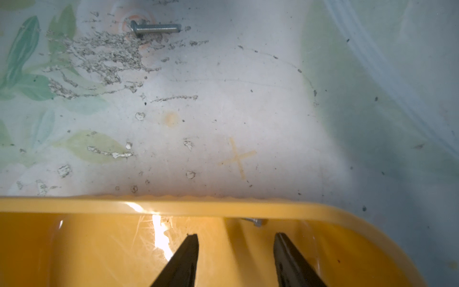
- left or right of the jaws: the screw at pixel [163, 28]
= left
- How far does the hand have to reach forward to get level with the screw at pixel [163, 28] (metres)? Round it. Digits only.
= 0.11
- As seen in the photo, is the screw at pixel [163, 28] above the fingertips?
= yes
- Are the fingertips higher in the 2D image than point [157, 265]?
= yes
